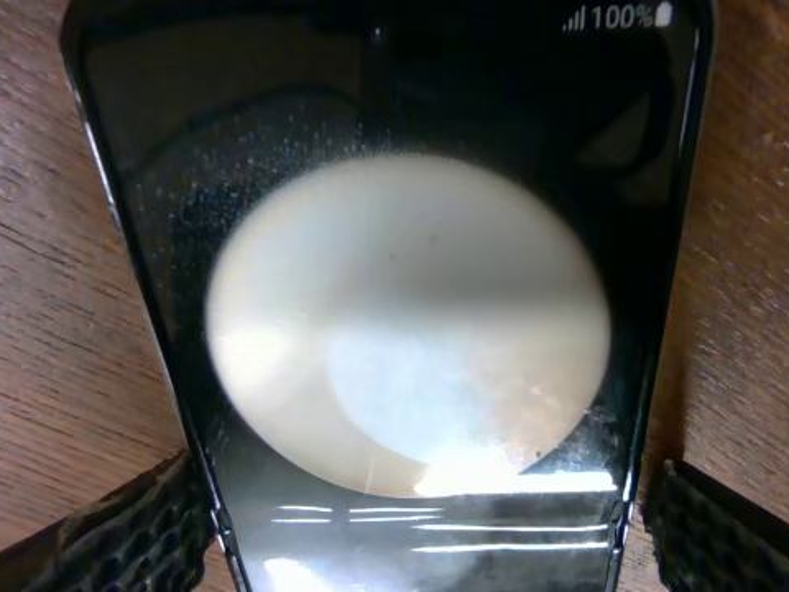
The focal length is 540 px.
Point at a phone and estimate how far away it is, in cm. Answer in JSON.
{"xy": [239, 91], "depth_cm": 6.3}
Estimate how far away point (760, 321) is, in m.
0.086
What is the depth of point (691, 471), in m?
0.090
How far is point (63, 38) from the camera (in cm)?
6.6
